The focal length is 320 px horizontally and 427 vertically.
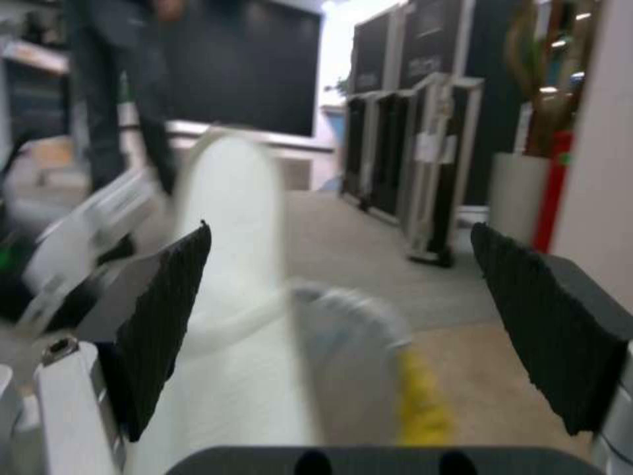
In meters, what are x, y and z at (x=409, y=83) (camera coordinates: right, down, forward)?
(0.705, -0.896, 2.457)

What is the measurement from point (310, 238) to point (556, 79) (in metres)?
1.39

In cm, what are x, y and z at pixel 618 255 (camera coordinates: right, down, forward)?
(102.1, 4.7, 107.1)

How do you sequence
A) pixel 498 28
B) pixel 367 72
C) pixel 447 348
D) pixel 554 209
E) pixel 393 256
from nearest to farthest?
pixel 447 348 < pixel 554 209 < pixel 393 256 < pixel 498 28 < pixel 367 72

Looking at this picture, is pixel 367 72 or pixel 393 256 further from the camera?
pixel 367 72

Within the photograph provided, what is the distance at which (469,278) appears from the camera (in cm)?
157.5

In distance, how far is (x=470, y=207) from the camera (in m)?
2.39

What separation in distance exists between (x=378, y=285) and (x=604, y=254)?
0.80 m

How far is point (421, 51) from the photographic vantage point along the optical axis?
235.1 cm

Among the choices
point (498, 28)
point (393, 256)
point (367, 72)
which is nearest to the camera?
point (393, 256)

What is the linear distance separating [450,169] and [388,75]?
1.37 meters

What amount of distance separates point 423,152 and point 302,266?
73.6 centimetres

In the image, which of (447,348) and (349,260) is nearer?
(447,348)

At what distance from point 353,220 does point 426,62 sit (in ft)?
3.30

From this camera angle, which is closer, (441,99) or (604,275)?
(604,275)

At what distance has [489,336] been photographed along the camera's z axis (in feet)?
3.60

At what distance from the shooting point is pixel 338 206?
277.4cm

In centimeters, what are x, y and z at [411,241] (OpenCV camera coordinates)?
(49.3, 1.8, 167.5)

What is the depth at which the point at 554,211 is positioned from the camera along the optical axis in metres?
1.37

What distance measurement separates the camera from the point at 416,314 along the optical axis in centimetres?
117.4

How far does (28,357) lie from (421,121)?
5.398ft

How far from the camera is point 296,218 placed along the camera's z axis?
7.261 feet

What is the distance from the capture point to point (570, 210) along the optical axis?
47.47 inches
